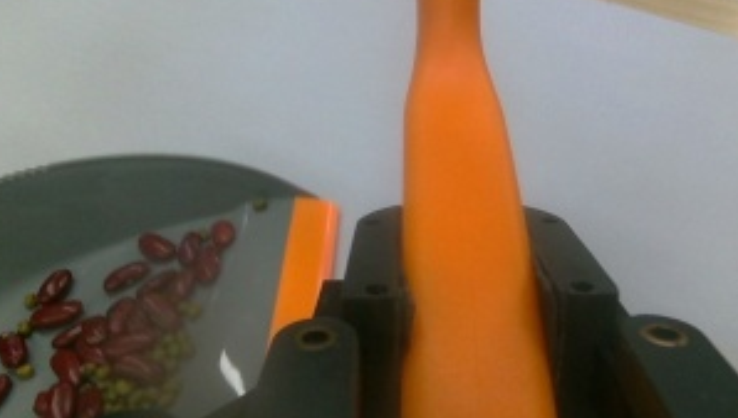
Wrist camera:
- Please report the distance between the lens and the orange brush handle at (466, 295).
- roughly 87 mm
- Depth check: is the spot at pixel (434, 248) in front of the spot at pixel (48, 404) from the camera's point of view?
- yes
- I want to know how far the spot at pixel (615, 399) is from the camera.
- roughly 71 mm
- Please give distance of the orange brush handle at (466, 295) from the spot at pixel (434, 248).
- roughly 11 mm
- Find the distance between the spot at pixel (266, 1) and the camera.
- roughly 338 mm
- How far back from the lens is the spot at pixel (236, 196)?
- roughly 223 mm
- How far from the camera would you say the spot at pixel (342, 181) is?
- roughly 230 mm
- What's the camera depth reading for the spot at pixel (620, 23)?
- roughly 305 mm
